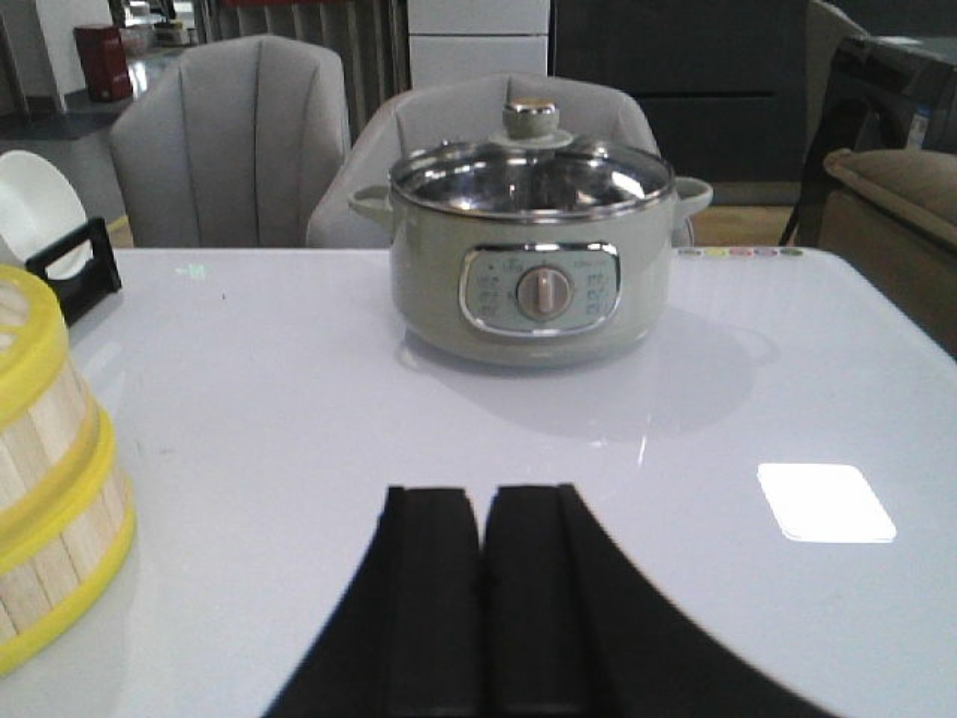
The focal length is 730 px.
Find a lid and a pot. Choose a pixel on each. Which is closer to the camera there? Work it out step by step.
Lid: pixel (527, 175), depth ≈ 58.3 cm
Pot: pixel (530, 255), depth ≈ 52.9 cm
Compare the depths: 52.9 < 58.3
Closer: pot
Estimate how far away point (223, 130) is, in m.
1.472
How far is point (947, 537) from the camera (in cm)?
43.2
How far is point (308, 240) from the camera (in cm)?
92.0
